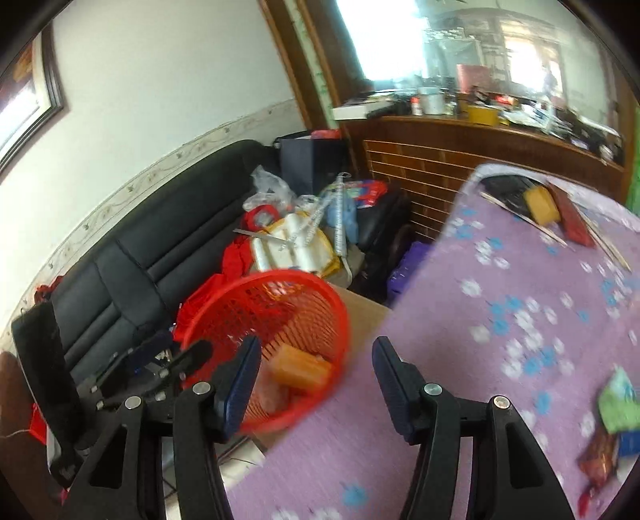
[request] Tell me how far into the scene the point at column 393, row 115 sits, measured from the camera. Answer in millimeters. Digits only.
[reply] 779
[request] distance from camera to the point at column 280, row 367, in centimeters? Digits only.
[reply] 34.3
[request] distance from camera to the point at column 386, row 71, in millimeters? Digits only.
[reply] 800
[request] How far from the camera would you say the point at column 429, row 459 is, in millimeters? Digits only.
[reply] 45
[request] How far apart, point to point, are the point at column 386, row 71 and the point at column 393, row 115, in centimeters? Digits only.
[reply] 31.4
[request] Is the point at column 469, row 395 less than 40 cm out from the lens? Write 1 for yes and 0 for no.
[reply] 1
